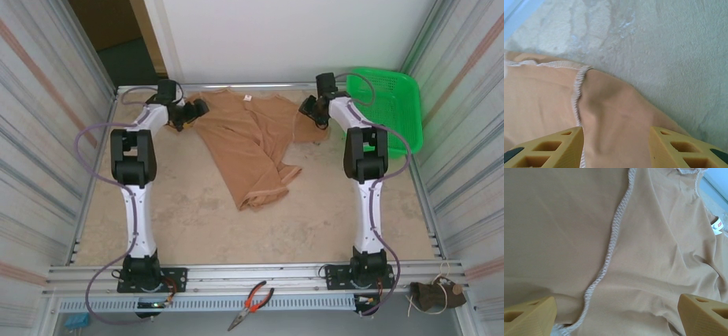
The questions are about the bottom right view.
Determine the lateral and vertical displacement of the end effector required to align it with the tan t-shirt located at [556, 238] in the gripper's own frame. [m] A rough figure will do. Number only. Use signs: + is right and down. -0.04, -0.04
